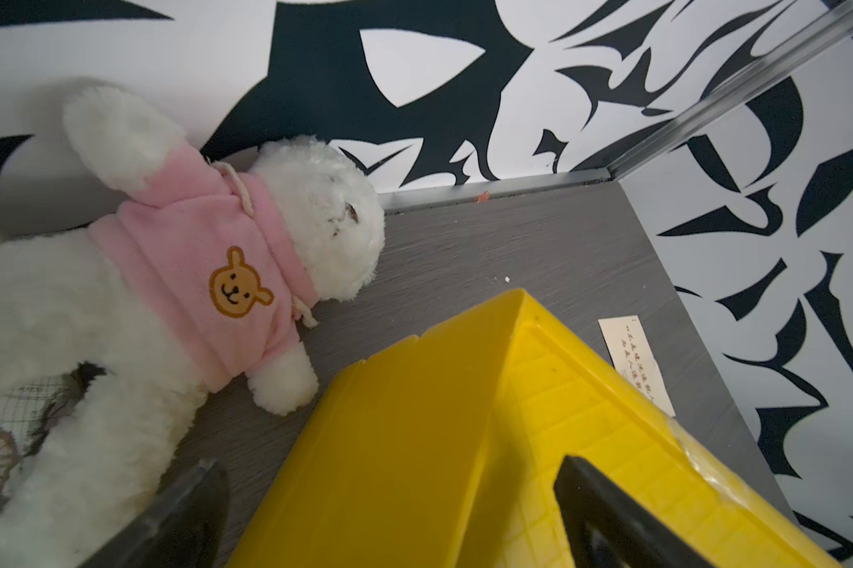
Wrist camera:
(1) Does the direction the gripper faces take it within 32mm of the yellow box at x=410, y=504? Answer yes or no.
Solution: Yes
